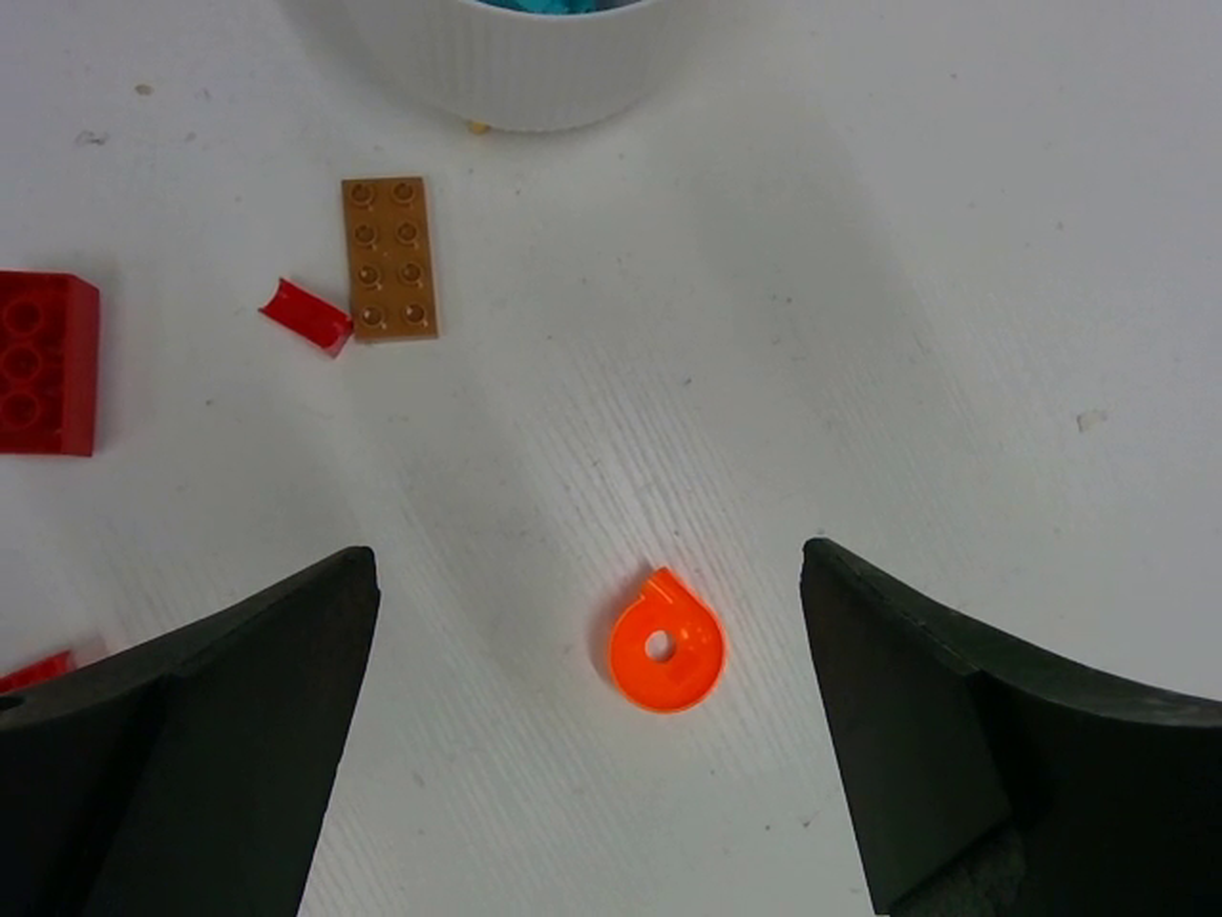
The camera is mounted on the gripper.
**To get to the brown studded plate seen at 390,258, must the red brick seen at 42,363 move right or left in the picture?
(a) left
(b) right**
b

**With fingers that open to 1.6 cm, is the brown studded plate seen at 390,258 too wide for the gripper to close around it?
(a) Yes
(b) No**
a

